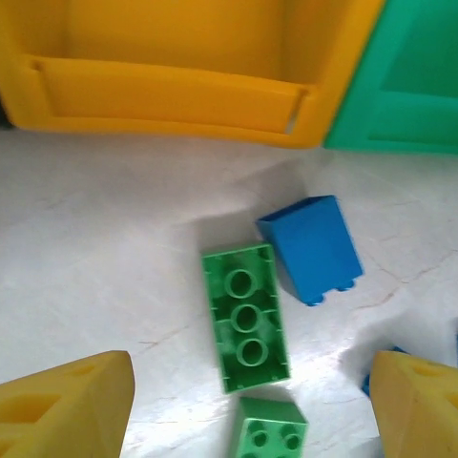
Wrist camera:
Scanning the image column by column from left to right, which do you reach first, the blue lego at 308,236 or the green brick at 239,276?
the green brick
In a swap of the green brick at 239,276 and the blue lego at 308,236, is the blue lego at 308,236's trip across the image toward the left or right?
left
